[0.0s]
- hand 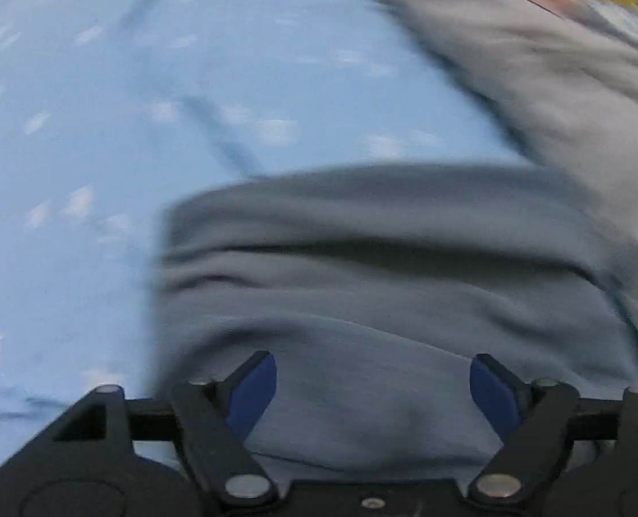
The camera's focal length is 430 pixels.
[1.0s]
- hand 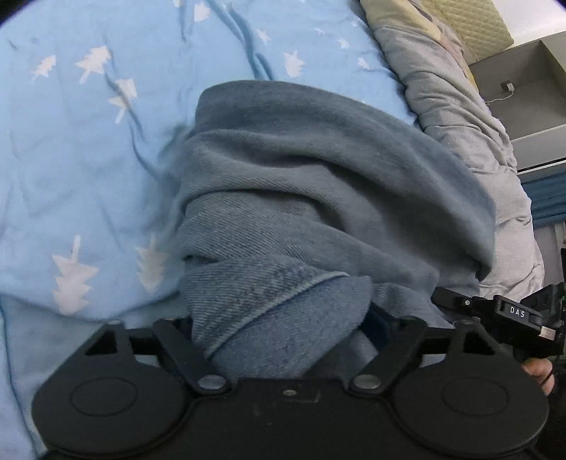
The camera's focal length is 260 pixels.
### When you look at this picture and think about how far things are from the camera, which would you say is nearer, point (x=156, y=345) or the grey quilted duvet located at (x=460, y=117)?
The nearer to the camera, of point (x=156, y=345) and the grey quilted duvet located at (x=460, y=117), is point (x=156, y=345).

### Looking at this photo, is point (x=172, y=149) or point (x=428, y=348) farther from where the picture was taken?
From the camera's viewpoint, the farther of point (x=172, y=149) and point (x=428, y=348) is point (x=172, y=149).

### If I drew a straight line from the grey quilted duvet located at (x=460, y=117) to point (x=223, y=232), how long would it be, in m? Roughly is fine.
The 3D distance between the grey quilted duvet located at (x=460, y=117) and point (x=223, y=232) comes to 0.43 meters.

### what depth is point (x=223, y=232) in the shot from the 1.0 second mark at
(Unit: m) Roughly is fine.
Point (x=223, y=232) in the shot from the 1.0 second mark appears at a camera distance of 0.11 meters.

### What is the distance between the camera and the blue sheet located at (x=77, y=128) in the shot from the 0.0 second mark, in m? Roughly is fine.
Seen from the camera, the blue sheet located at (x=77, y=128) in the shot from the 0.0 second mark lies at a depth of 0.35 meters.

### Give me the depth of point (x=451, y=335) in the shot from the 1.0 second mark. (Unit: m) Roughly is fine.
Point (x=451, y=335) in the shot from the 1.0 second mark has a depth from the camera of 0.08 meters.

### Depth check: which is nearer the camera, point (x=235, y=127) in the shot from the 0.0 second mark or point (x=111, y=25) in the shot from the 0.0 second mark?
From the camera's viewpoint, the closer of point (x=235, y=127) in the shot from the 0.0 second mark and point (x=111, y=25) in the shot from the 0.0 second mark is point (x=235, y=127) in the shot from the 0.0 second mark.

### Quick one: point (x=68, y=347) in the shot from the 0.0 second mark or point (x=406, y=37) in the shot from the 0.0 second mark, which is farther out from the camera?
Between point (x=406, y=37) in the shot from the 0.0 second mark and point (x=68, y=347) in the shot from the 0.0 second mark, the more distant from the lens is point (x=406, y=37) in the shot from the 0.0 second mark.

